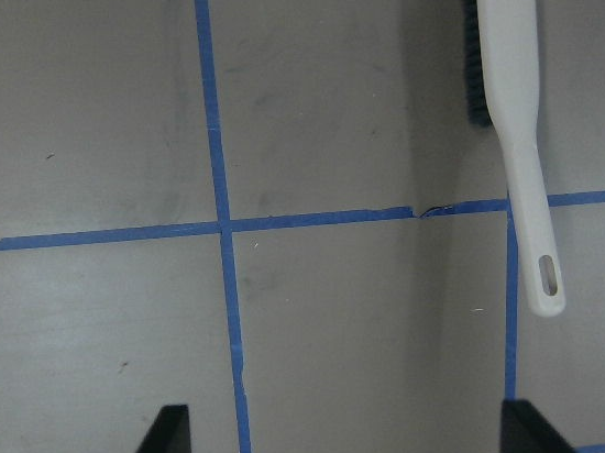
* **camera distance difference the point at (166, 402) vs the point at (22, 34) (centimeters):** 6.3
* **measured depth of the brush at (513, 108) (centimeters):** 35.3
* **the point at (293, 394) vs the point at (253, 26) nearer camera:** point at (253, 26)
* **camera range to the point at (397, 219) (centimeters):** 41.7
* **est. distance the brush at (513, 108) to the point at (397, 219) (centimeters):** 12.2
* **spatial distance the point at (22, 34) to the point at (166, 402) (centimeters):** 31.0
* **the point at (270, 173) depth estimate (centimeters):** 40.3
